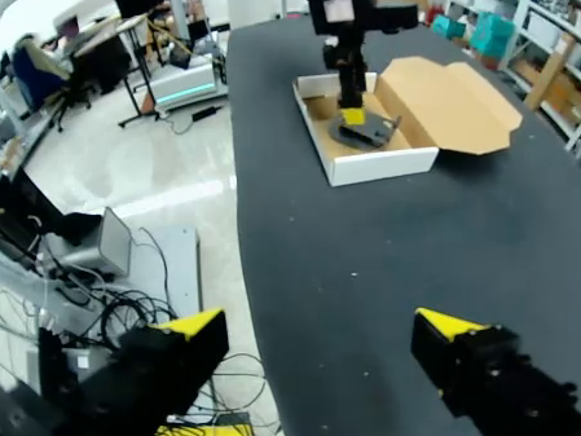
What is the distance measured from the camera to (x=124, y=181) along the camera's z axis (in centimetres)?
139.3

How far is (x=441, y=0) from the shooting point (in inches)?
87.93

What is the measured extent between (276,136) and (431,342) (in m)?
0.344

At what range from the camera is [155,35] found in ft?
5.829

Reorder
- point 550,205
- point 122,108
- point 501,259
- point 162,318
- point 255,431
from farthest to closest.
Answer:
point 122,108 → point 162,318 → point 255,431 → point 550,205 → point 501,259

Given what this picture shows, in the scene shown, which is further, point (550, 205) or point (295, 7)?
point (295, 7)

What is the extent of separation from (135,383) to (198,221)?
3.980 ft

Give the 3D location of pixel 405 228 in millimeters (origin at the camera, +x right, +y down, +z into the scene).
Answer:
(128, 12, 283)

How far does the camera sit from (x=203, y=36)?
1.622 meters

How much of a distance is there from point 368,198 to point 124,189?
1.493 meters

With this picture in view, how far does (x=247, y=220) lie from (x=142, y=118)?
1962 mm

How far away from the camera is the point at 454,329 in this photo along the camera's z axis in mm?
76

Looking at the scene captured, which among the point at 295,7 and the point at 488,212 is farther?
the point at 295,7

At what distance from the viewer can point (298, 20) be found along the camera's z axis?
707 millimetres

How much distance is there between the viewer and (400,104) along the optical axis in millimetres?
355

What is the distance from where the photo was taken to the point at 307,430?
7.18 inches

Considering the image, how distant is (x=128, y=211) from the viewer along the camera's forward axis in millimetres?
1266

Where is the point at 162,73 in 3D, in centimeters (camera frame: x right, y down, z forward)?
(-90.7, -97.4, 152.1)

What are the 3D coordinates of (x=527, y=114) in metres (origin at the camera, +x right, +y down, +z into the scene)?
(0.551, -0.243, 0.419)

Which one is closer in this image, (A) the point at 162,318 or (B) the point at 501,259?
(B) the point at 501,259

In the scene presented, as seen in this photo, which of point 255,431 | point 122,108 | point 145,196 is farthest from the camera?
point 122,108

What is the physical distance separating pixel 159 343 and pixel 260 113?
1.310 feet

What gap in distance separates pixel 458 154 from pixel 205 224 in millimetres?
1069
